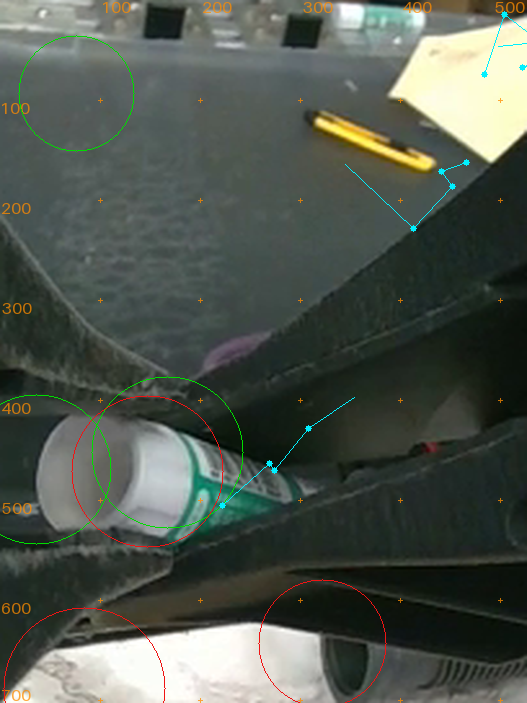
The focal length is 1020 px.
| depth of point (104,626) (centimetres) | 16.9 |
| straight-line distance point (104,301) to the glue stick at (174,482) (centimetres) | 46.7 |
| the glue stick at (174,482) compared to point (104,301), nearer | glue stick at (174,482) |
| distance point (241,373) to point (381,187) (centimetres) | 61.7 |
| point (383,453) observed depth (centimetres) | 19.1 |
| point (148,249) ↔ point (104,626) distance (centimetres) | 49.2 |
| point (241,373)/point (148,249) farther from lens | point (148,249) |
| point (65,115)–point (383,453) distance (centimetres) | 59.7 |
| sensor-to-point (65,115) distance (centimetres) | 73.8 |
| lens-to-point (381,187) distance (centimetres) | 75.9 |
